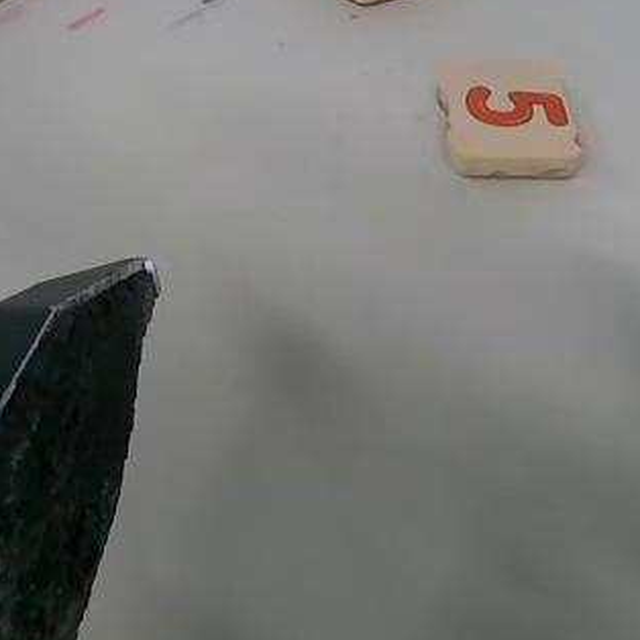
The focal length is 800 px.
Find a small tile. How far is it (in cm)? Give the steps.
Pixel: (512, 127)
Opposite edges: (447, 119), (573, 119)
Span in the image = 573 - 447 = 126 px
Physical span ~ 2.7 cm
Distance = focal length * physical span / span in the image = 800 * 2.7 / 126 = 17.1 cm
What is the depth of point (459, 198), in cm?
15.8
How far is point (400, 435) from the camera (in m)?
0.12
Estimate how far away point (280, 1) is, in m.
0.21
